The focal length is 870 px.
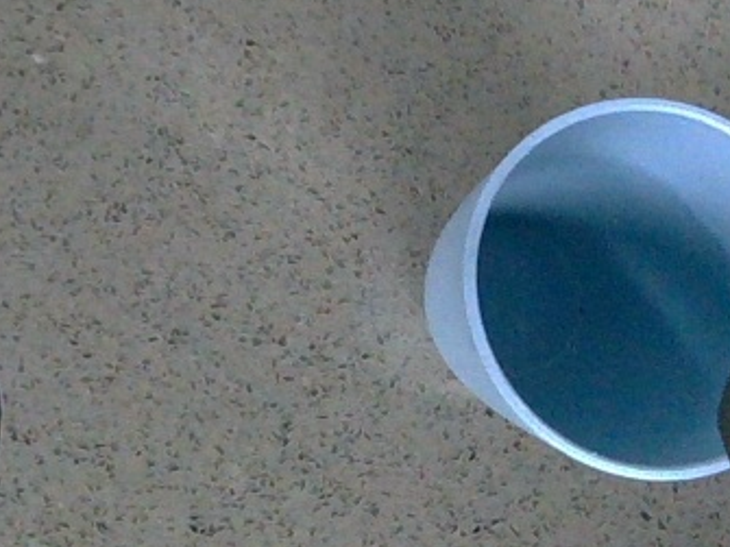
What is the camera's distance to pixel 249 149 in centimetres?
27.4

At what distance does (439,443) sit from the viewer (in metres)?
0.271

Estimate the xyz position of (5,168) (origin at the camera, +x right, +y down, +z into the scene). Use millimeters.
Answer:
(-113, -33, 262)

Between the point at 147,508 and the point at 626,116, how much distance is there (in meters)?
0.172

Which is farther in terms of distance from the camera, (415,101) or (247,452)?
(415,101)

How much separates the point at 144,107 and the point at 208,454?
0.110m

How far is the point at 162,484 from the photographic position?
0.258 meters

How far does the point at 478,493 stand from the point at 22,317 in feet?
0.484

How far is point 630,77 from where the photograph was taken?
296 millimetres

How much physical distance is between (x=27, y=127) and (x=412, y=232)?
0.127m

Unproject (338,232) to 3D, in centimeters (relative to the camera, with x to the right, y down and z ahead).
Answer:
(-0.9, -1.3, 27.5)

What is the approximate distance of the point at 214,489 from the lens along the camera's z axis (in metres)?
0.260

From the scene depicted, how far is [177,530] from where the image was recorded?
0.844ft

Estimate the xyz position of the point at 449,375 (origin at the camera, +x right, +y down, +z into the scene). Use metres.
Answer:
(0.025, 0.031, 0.274)

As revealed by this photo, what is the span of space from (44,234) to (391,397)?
0.387ft

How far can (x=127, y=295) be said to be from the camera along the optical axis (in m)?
0.263

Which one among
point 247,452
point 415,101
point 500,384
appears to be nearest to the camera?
point 500,384

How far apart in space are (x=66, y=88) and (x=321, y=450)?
0.456 feet

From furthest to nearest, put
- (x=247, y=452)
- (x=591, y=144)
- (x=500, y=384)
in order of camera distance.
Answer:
(x=247, y=452) > (x=591, y=144) > (x=500, y=384)

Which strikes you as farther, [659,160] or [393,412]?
[393,412]

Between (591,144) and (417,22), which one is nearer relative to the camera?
(591,144)

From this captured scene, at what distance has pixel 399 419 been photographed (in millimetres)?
271

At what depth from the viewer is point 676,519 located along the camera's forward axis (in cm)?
27.9
